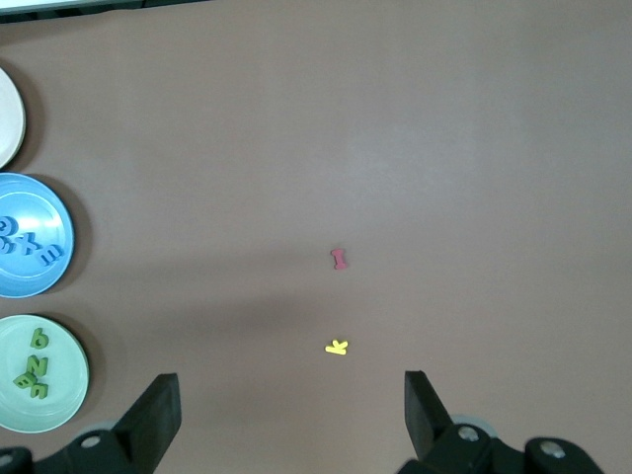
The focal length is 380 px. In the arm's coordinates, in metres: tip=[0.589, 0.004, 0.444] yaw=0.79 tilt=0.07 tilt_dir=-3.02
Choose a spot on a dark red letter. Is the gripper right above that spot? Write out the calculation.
Dark red letter: at (341, 260)
Going straight down, the gripper lands at: (324, 255)
Gap right in the image ≈ 0.027 m
Gap up in the image ≈ -0.007 m
Image right, in the arm's axes = (cos(yaw), sin(yaw)) = (cos(0.79), sin(0.79)) = (0.704, 0.710)
Image up, in the arm's axes = (-sin(yaw), cos(yaw)) = (-0.710, 0.704)
Move = gap right × image right + gap up × image up = 0.027 × (0.704, 0.710) + (-0.007) × (-0.710, 0.704) = (0.024, 0.014) m
Target = tip + move = (0.589, 0.004) + (0.024, 0.014) = (0.613, 0.018) m
Length of the move = √(0.024² + 0.014²) = 0.028 m
Lined up (within 0.02 m)? 0.028 ≥ 0.02, so no
